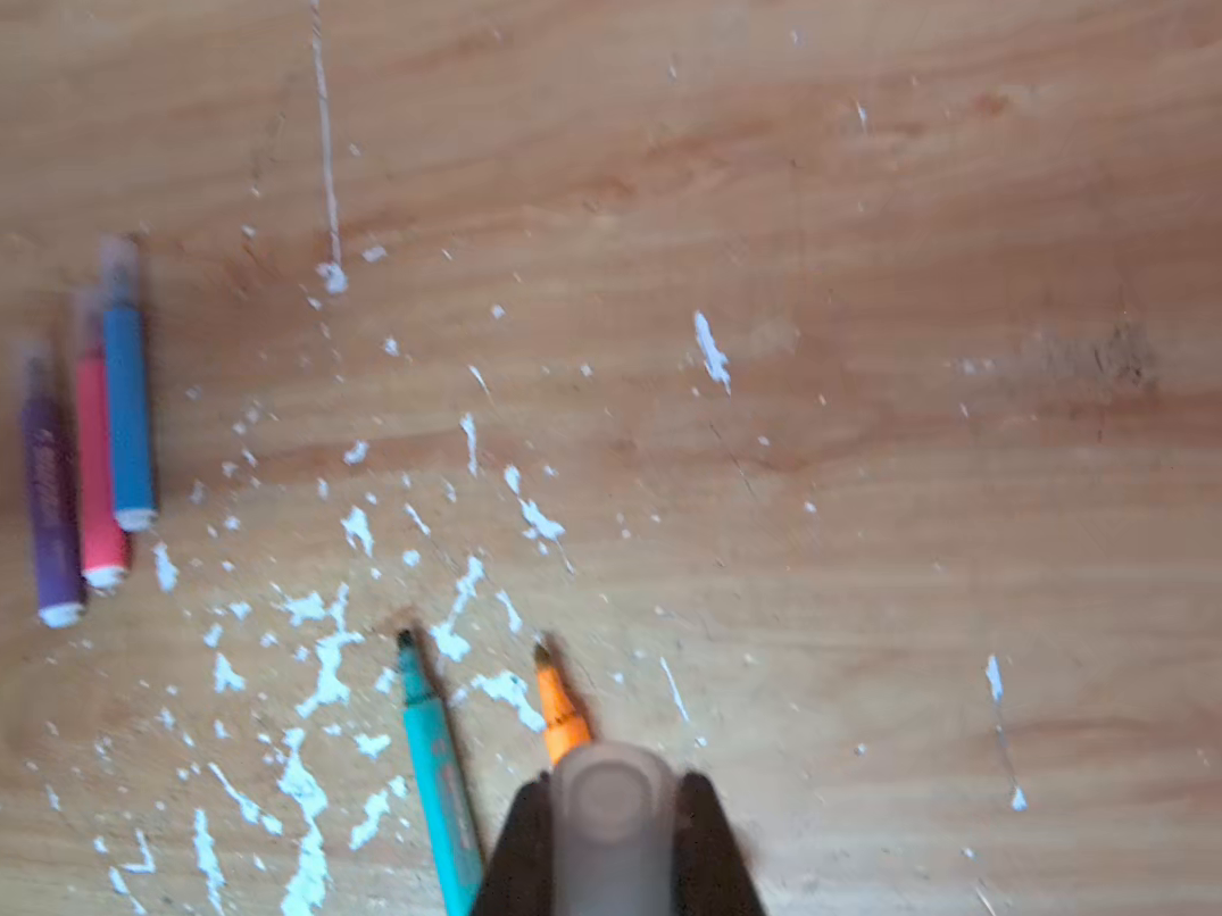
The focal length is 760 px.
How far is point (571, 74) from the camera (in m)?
0.34
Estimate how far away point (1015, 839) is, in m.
0.23
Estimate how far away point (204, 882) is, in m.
0.30
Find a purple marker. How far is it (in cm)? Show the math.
Position in the image: (52, 513)
Edges: (35, 340), (63, 626)
Size in pixels = √((63 - 35)² + (626 - 340)²) = 287 px
Physical size ≈ 13.8 cm
Depth = focal length · physical size / size in pixels = 760 · 13.8 / 287 = 36.5 cm
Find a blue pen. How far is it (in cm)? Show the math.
Position in the image: (121, 257)
Edges: (115, 237), (136, 531)
Size in pixels = √((136 - 115)² + (531 - 237)²) = 295 px
Physical size ≈ 13.8 cm
Depth = focal length · physical size / size in pixels = 760 · 13.8 / 295 = 35.6 cm
